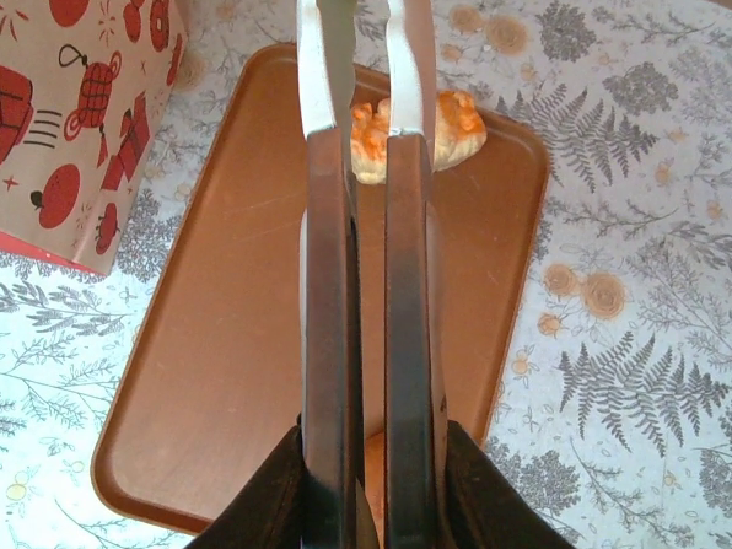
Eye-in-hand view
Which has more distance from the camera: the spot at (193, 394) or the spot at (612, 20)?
The spot at (612, 20), I'd say.
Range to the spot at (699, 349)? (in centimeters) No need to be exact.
Around 41 cm.
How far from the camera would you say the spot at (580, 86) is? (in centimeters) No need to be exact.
44 cm from the camera.
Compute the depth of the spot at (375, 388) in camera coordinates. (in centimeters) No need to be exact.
Somewhere near 36 cm.
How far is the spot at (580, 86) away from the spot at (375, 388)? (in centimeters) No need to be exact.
Best guess: 33 cm.
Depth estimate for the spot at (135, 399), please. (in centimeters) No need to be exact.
Close to 34 cm.
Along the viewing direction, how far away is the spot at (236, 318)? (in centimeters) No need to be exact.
It's roughly 36 cm from the lens.
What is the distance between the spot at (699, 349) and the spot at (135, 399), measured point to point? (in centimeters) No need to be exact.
The distance is about 46 cm.
